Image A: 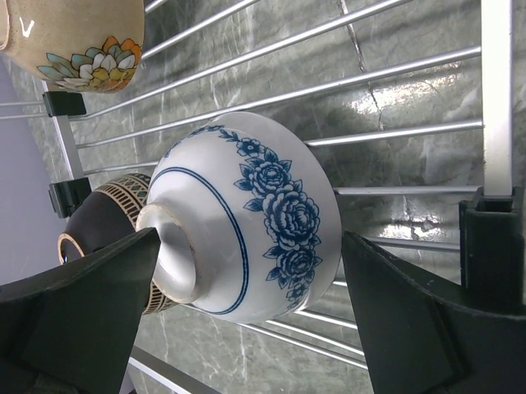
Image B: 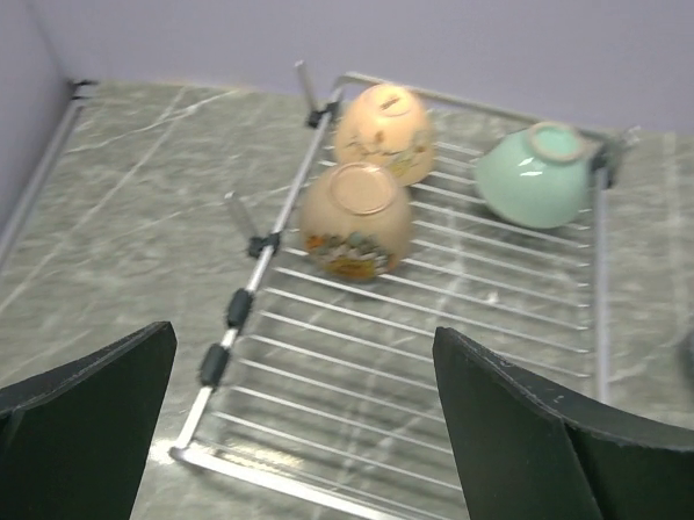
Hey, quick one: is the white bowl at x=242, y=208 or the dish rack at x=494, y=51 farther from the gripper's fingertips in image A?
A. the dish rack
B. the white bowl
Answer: A
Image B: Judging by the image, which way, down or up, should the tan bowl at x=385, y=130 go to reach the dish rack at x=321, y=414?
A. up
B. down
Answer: B
